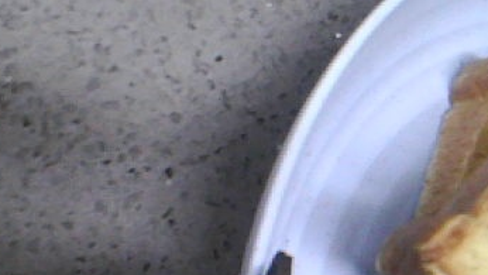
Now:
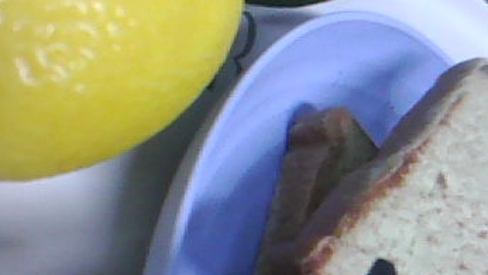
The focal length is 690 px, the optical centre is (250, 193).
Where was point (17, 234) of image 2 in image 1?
out of view
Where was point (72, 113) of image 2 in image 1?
out of view
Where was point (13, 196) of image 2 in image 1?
out of view
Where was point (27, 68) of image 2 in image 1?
out of view
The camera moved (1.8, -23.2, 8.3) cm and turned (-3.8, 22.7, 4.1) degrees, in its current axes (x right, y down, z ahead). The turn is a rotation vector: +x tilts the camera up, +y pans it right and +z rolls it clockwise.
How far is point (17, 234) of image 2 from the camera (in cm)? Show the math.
Same point in image 1: out of view, so can't triangulate
Depth by eye ≈ 15.3 cm
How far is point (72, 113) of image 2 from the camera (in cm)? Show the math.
Same point in image 1: out of view, so can't triangulate
Depth by eye ≈ 12.1 cm
